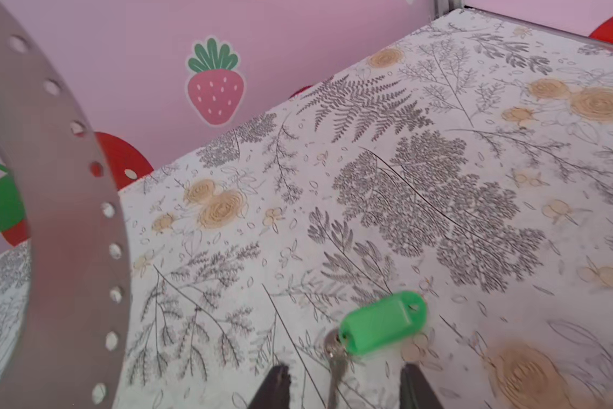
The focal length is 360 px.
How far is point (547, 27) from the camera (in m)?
0.373
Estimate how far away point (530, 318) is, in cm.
17.9
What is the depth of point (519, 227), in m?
0.216
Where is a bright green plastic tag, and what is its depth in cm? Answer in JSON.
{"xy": [391, 319], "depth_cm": 19.5}
